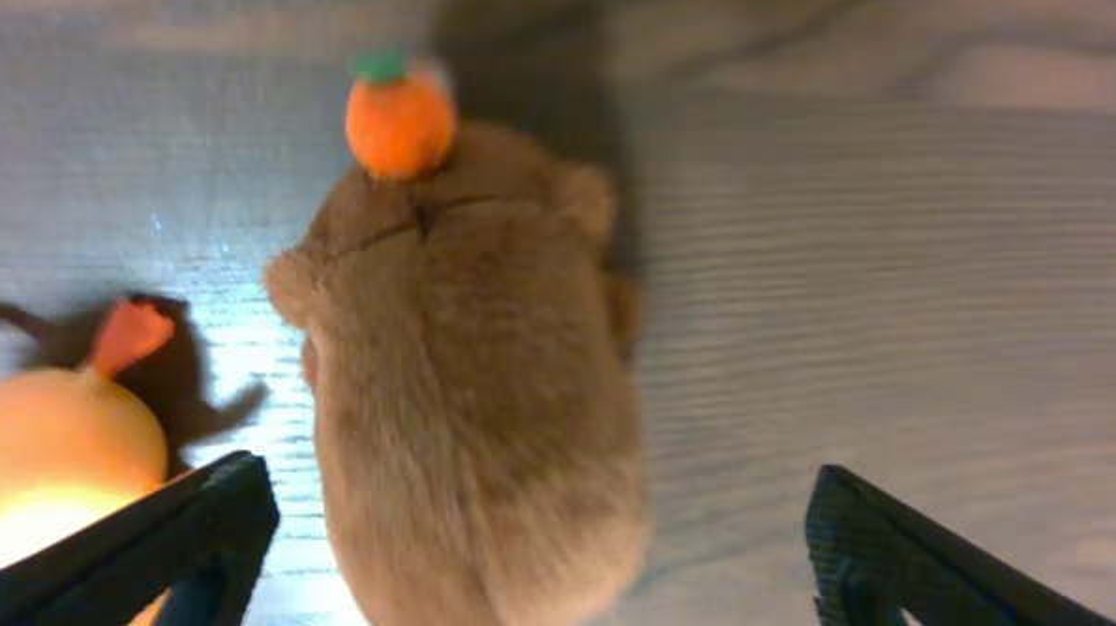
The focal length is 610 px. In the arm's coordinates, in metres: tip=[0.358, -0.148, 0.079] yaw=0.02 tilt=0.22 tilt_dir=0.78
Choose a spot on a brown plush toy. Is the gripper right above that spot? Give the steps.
Brown plush toy: at (464, 310)
Going straight down, the gripper lands at: (517, 458)
Offset right in the image: about -0.009 m
Offset up in the image: about 0.023 m
Image right, in the arm's axes = (cos(yaw), sin(yaw)) = (cos(0.02), sin(0.02)) = (1.000, 0.020)
Image up, in the arm's axes = (-sin(yaw), cos(yaw)) = (-0.020, 1.000)
Move = offset right * image right + offset up * image up = -0.009 * (1.000, 0.020) + 0.023 * (-0.020, 1.000) = (-0.009, 0.023) m
Target = tip + move = (0.358, -0.148) + (-0.009, 0.023) = (0.349, -0.125) m
Length of the move = sqrt((-0.009)^2 + 0.023^2) = 0.025 m
Lined up (within 0.02 m)? 0.025 >= 0.02, so no
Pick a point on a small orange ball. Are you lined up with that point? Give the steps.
Small orange ball: at (400, 117)
Going straight down, the gripper lands at: (517, 458)
Offset right in the image: about -0.020 m
Offset up in the image: about 0.058 m
Image right, in the arm's axes = (cos(yaw), sin(yaw)) = (cos(0.02), sin(0.02)) = (1.000, 0.020)
Image up, in the arm's axes = (-sin(yaw), cos(yaw)) = (-0.020, 1.000)
Move = offset right * image right + offset up * image up = -0.020 * (1.000, 0.020) + 0.058 * (-0.020, 1.000) = (-0.021, 0.058) m
Target = tip + move = (0.358, -0.148) + (-0.021, 0.058) = (0.337, -0.090) m
Length of the move = sqrt((-0.021)^2 + 0.058^2) = 0.062 m
Lined up (within 0.02 m)? 0.062 >= 0.02, so no
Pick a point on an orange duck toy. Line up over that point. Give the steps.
Orange duck toy: at (51, 439)
Going straight down, the gripper lands at: (517, 458)
Offset right in the image: about -0.104 m
Offset up in the image: about -0.014 m (measured parallel to the ground, though from here the point appears above the landing spot)
Image right, in the arm's axes = (cos(yaw), sin(yaw)) = (cos(0.02), sin(0.02)) = (1.000, 0.020)
Image up, in the arm's axes = (-sin(yaw), cos(yaw)) = (-0.020, 1.000)
Move = offset right * image right + offset up * image up = -0.104 * (1.000, 0.020) + (-0.014) * (-0.020, 1.000) = (-0.104, -0.016) m
Target = tip + move = (0.358, -0.148) + (-0.104, -0.016) = (0.254, -0.164) m
Length of the move = sqrt((-0.104)^2 + (-0.016)^2) = 0.105 m
Already lined up (within 0.02 m)? 0.105 >= 0.02, so no
